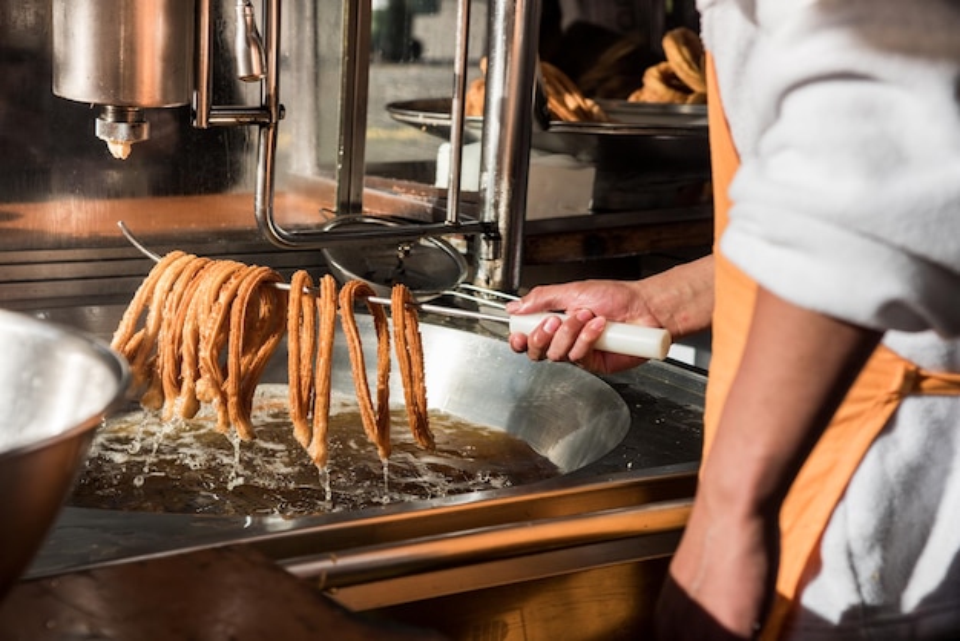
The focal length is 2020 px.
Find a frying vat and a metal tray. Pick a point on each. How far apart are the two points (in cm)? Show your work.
Frying vat: pixel (356, 471), depth ≈ 218.9 cm
Metal tray: pixel (580, 135), depth ≈ 309.0 cm
Offset across the image ≈ 53.0 cm
Depth offset = 309.0 - 218.9 = 90.1 cm
Total distance = √(offset across the image² + depth offset²) = √(53.0² + 90.1²) = 104.5 cm
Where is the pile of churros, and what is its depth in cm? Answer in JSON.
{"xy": [246, 328], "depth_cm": 220.2}
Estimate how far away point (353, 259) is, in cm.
262.7
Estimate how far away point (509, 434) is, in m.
2.375
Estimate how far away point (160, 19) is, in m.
2.159
